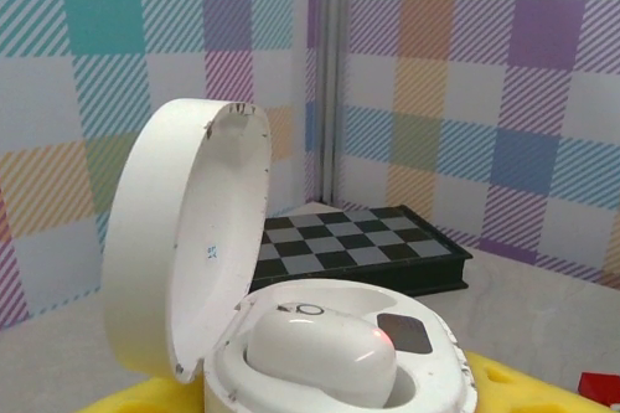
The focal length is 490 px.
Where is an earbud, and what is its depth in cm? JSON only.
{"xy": [320, 347], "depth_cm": 6.1}
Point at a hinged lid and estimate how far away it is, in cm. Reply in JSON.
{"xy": [203, 238], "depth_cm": 9.0}
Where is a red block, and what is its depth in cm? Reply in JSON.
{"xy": [606, 388], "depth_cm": 39.2}
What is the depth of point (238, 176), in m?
0.098
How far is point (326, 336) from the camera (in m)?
0.062
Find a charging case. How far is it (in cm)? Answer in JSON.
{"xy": [165, 288], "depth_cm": 5.6}
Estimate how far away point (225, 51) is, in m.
0.663
